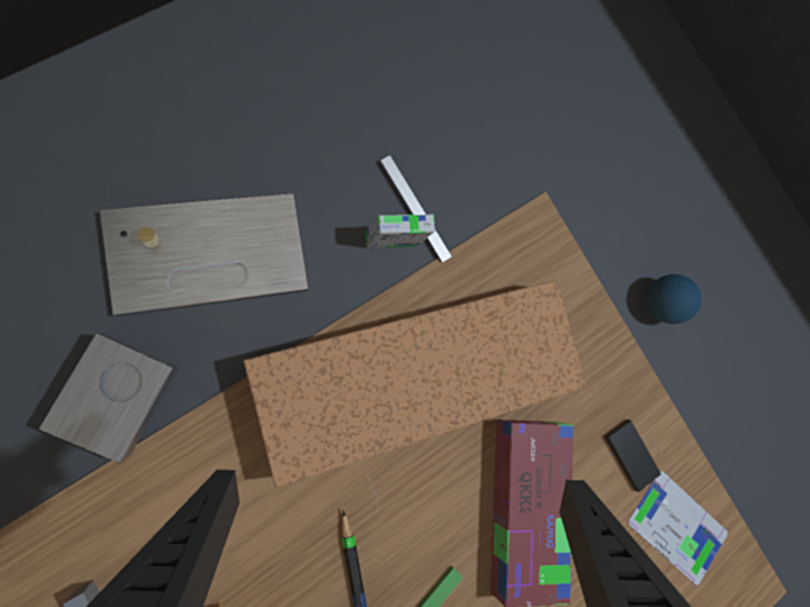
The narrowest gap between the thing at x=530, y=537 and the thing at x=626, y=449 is 45 mm.
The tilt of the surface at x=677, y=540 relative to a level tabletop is 0°.
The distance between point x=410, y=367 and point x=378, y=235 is 94 mm.
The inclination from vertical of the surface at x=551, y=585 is 90°.
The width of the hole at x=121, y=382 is 25 mm.
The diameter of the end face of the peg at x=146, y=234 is 10 mm.
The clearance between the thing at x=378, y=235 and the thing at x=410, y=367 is 54 mm.
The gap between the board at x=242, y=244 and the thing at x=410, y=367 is 39 mm.
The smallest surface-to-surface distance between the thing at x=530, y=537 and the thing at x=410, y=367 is 10 mm.
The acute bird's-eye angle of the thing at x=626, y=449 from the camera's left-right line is 59°.
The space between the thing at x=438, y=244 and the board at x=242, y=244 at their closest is 74 mm.
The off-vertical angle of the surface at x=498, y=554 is 0°.
